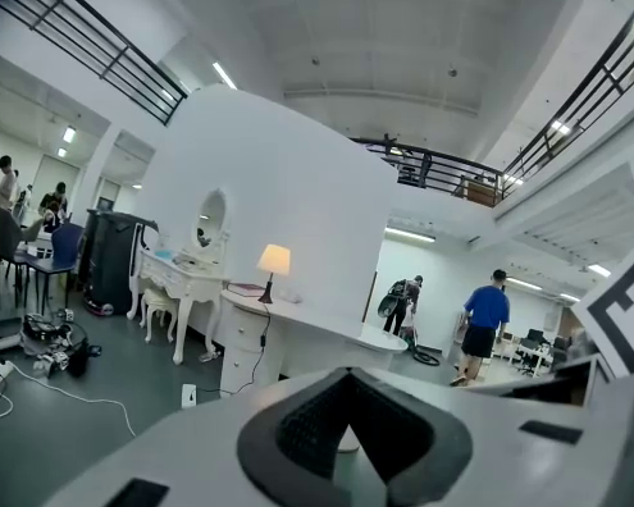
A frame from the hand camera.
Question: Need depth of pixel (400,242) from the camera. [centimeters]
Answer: approximately 393.6cm

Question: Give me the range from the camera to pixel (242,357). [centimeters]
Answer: approximately 103.7cm

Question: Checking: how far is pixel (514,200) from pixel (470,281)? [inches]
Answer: approximately 85.2in

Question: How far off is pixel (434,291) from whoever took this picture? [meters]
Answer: approximately 3.567m

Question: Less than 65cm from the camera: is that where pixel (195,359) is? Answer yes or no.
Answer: no

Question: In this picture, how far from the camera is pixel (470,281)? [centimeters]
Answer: approximately 336.8cm

